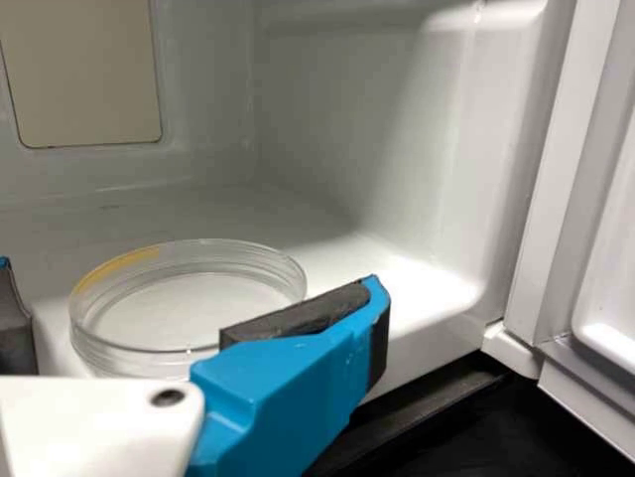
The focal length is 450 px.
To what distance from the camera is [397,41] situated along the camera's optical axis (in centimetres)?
23.8

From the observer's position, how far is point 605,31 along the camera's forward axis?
159 mm

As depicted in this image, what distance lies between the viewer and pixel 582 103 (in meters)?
0.172

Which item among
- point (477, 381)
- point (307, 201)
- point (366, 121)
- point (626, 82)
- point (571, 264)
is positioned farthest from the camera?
point (307, 201)

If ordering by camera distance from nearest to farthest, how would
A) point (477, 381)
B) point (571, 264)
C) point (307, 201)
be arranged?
point (571, 264) → point (477, 381) → point (307, 201)

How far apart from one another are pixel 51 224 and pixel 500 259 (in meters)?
0.284

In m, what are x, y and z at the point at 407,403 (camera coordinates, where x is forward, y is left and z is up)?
(0.216, -0.045, -0.081)

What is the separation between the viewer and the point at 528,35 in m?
0.179

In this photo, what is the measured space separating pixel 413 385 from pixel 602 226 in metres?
0.113

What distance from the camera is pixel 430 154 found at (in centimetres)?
23.1

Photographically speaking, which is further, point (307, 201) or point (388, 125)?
point (307, 201)

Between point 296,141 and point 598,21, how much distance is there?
22.1 cm

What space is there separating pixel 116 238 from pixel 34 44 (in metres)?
0.149

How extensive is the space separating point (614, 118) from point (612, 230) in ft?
0.132

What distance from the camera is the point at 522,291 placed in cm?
21.4

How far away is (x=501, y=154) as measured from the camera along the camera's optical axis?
19.7 cm

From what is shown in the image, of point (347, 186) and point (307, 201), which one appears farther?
point (307, 201)

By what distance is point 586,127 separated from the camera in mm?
172

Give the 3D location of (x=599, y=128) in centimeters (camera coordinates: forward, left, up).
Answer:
(16.7, -10.6, 4.0)

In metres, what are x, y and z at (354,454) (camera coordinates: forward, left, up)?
(0.191, -0.017, -0.093)

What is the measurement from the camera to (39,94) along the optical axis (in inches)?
12.51

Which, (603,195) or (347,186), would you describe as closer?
(603,195)
